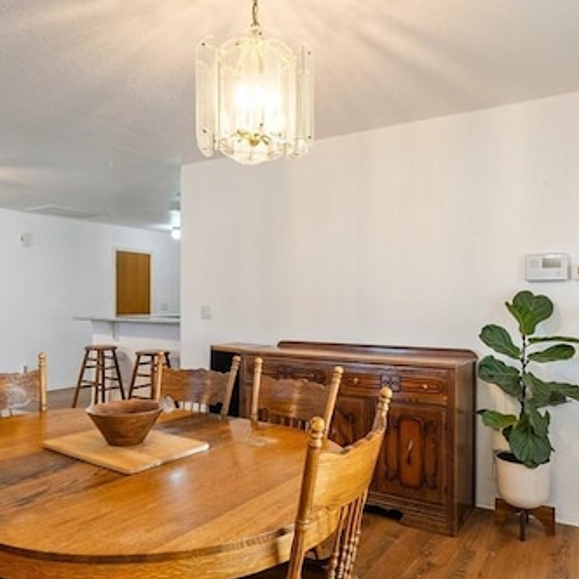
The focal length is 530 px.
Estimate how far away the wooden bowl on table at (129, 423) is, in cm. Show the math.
Opposite edges: (90, 419), (162, 408)
Physical size ≈ 23.3 cm
Size in the image = √((162 − 90)² + (419 − 408)²) = 73 px
Depth = focal length × physical size ÷ size in the image = 530 × 23.3 ÷ 73 = 169.2 cm
